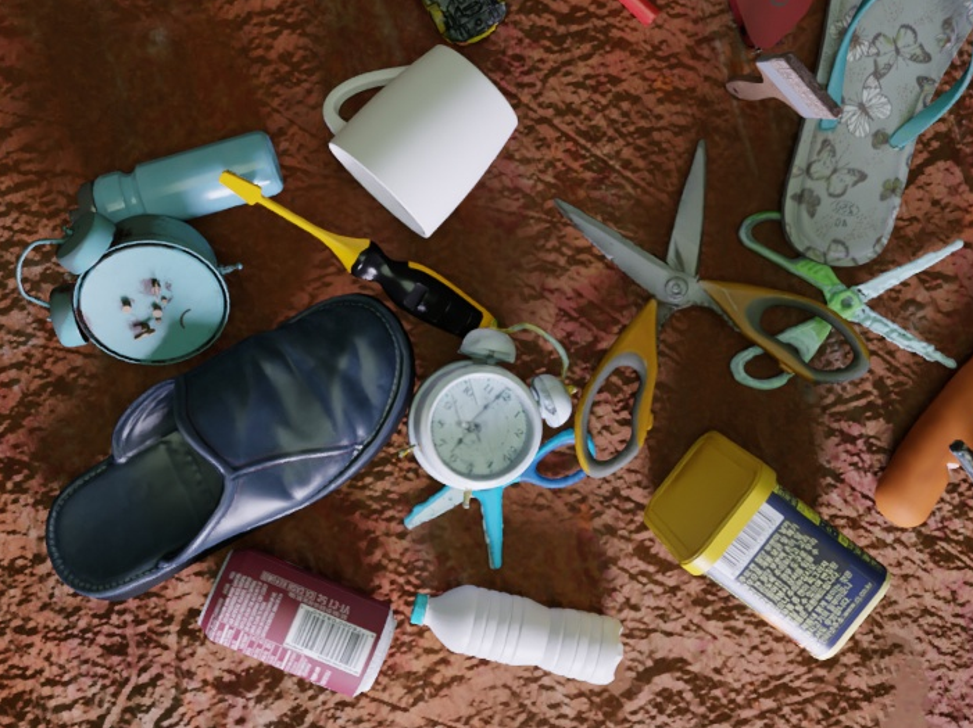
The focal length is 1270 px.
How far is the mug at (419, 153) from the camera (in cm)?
77.0
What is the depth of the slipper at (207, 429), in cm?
76.8
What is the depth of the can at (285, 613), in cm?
80.6
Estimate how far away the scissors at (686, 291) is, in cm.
80.4
